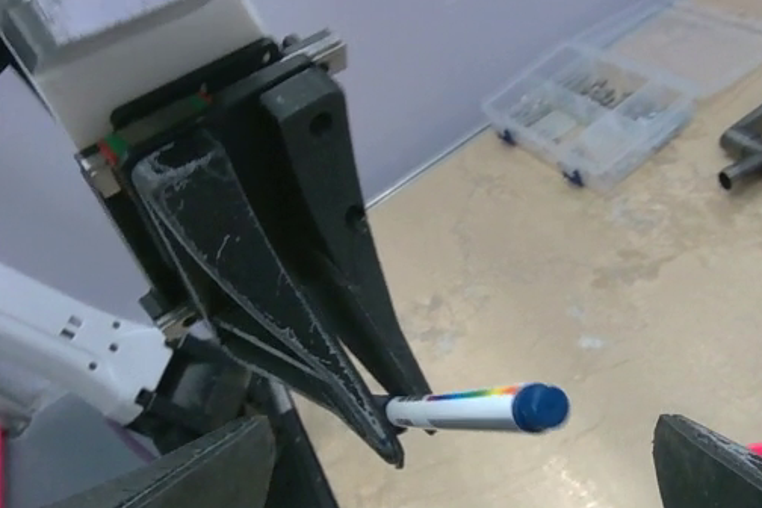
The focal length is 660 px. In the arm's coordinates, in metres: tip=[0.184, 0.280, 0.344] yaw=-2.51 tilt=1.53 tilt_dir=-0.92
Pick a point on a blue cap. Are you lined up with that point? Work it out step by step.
Blue cap: at (542, 407)
Where the gripper would land, going straight down: below the picture
Gap right in the picture ≈ 0.022 m
Gap up in the picture ≈ -0.005 m, ignoring height (the point only appears above the landing spot because of the viewpoint)
Picture right, in the arm's axes = (cos(yaw), sin(yaw)) = (cos(-2.51), sin(-2.51)) = (-0.807, -0.590)
Picture up, in the arm's axes = (-sin(yaw), cos(yaw)) = (0.590, -0.807)
Move = gap right * picture right + gap up * picture up = 0.022 * (-0.807, -0.590) + (-0.005) * (0.590, -0.807) = (-0.021, -0.009) m
Target = tip + move = (0.184, 0.280) + (-0.021, -0.009) = (0.163, 0.271) m
Distance to move = sqrt((-0.021)^2 + (-0.009)^2) = 0.023 m
Lined up (within 0.02 m)? 0.023 >= 0.02, so no
